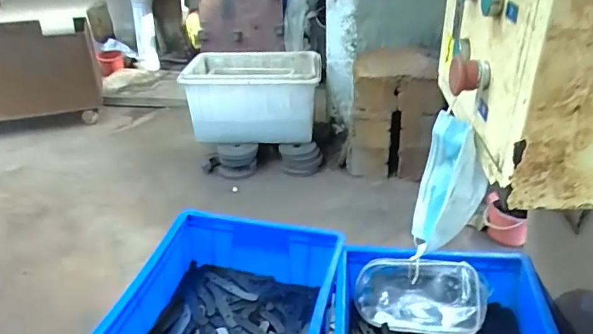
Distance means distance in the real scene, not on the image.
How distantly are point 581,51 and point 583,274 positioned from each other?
363 mm

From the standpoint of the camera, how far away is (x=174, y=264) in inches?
30.86

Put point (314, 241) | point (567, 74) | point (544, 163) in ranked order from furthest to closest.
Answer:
point (314, 241), point (544, 163), point (567, 74)

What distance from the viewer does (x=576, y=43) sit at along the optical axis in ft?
1.009

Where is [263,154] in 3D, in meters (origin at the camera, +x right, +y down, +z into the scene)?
(-0.173, -0.068, 2.366)

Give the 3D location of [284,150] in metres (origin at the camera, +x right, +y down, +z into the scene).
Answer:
(-0.065, -0.089, 2.379)

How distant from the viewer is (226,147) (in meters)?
2.263

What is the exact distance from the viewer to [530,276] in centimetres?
66.6

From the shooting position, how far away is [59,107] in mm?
2546

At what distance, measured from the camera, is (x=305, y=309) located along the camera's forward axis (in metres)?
0.806

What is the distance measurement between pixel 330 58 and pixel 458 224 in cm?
240.6

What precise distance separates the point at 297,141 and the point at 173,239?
1600 millimetres

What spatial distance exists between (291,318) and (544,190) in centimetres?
51.9

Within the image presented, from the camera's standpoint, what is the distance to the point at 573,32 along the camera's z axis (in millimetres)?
303

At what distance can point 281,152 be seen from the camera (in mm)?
2355

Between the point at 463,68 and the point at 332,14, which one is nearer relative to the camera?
the point at 463,68

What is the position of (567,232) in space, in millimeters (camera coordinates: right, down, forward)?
(346, 84, 562)

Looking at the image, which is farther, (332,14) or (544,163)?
(332,14)

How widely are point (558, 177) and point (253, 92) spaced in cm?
184.7

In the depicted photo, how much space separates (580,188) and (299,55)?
78.78 inches

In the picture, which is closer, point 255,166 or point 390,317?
point 390,317

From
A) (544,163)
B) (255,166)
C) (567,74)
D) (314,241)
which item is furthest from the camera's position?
(255,166)

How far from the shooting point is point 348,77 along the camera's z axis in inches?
99.27
